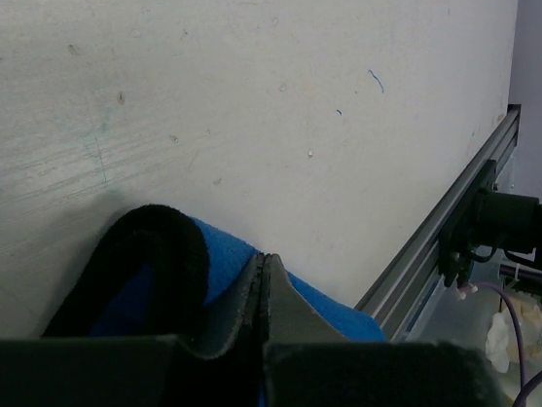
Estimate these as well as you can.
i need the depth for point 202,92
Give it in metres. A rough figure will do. 0.12 m
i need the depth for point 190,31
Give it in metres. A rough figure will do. 0.12 m
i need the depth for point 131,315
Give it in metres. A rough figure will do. 0.10 m
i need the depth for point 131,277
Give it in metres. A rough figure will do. 0.10 m
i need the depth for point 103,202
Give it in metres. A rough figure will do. 0.11 m
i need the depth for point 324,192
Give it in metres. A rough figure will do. 0.19 m
